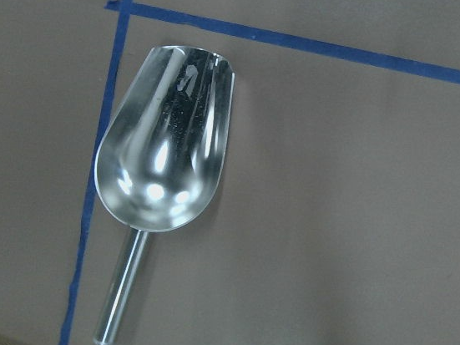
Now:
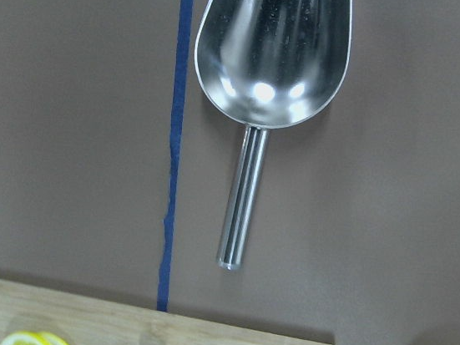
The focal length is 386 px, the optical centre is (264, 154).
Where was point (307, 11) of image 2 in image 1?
[199, 131]
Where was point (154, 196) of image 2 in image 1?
[63, 264]
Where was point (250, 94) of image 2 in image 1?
[143, 192]
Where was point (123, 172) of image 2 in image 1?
[39, 239]
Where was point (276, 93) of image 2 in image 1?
[165, 194]
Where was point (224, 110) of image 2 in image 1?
[113, 210]
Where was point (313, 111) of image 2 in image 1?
[192, 217]
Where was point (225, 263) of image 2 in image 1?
[99, 341]
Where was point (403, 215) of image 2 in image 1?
[272, 308]
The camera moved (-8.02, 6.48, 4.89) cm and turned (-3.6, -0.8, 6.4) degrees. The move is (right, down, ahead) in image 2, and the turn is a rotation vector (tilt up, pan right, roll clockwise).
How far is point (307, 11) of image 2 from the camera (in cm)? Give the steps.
Match in image 1: (199, 131)
Lens distortion: small
Corrected for the turn = (199, 131) rotated by (3.6, 0.8, -6.4) degrees = (201, 114)
Shift in x = 201 − 307 = -106 px
Pixels from centre = 201 − 264 = -63 px
Depth = (focal length × move right − pixels from centre × move ahead) / shift = (386 × (-8.02) − (-63) × 4.89) / (-106) = (-3095.72 − (-308.07)) / (-106) = -2787.65 / (-106) = 26.3 cm
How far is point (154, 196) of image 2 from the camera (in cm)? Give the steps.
Match in image 1: (63, 264)
Lens distortion: small
Corrected for the turn = (63, 264) rotated by (3.6, 0.8, -6.4) degrees = (85, 258)
Shift in x = 85 − 154 = -69 px
Pixels from centre = 85 − 264 = -179 px
Depth = (focal length × move right − pixels from centre × move ahead) / shift = (386 × (-8.02) − (-179) × 4.89) / (-69) = (-3095.72 − (-875.31)) / (-69) = -2220.41 / (-69) = 32.2 cm
